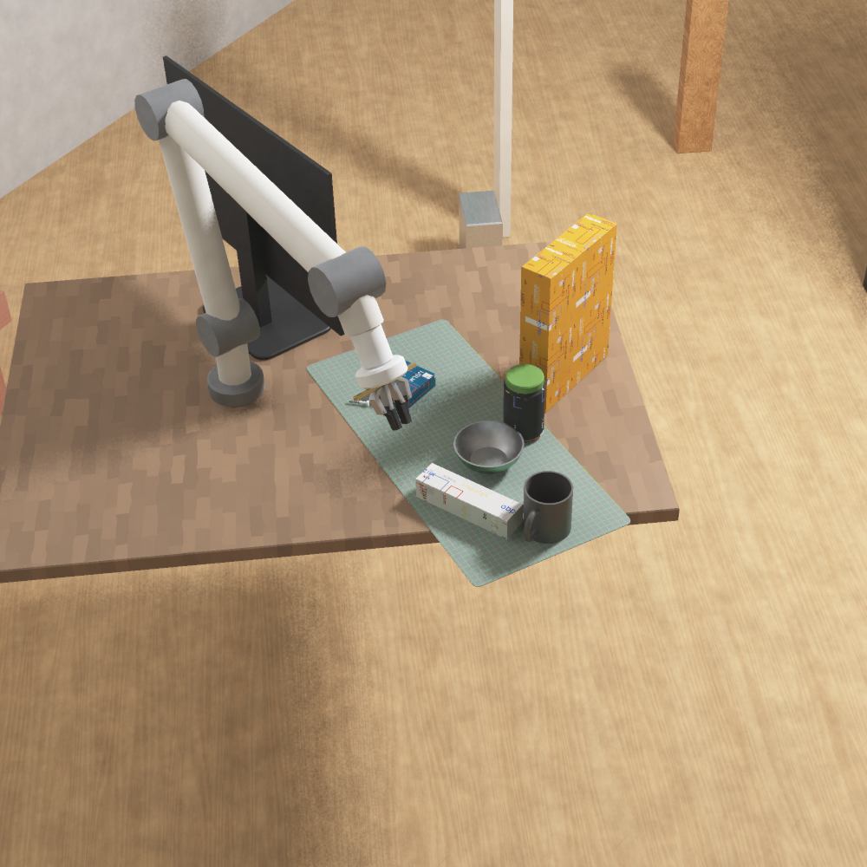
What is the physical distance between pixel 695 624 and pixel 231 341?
4.349 feet

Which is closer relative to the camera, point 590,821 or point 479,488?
point 479,488

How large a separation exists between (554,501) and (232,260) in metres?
2.243

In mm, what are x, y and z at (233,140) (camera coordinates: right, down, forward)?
(-346, -508, 2558)

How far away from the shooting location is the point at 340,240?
443.0 cm

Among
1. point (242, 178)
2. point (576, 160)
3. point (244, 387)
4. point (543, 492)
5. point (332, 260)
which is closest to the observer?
point (332, 260)

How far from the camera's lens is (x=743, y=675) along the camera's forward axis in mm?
3149

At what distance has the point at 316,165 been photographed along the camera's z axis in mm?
2355

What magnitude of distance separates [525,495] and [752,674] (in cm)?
110.3

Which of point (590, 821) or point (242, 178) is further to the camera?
point (590, 821)

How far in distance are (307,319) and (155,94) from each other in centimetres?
58.8

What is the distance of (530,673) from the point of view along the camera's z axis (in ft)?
10.393

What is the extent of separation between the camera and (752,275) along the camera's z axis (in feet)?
13.933

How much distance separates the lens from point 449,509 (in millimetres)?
2370

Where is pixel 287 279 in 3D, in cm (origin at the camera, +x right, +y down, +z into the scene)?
(-25.9, -27.3, 262.4)

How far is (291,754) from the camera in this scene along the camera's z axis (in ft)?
9.915

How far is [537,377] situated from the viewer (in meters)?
2.434

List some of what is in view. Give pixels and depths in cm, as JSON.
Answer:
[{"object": "bowl", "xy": [488, 446], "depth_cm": 248.6}]
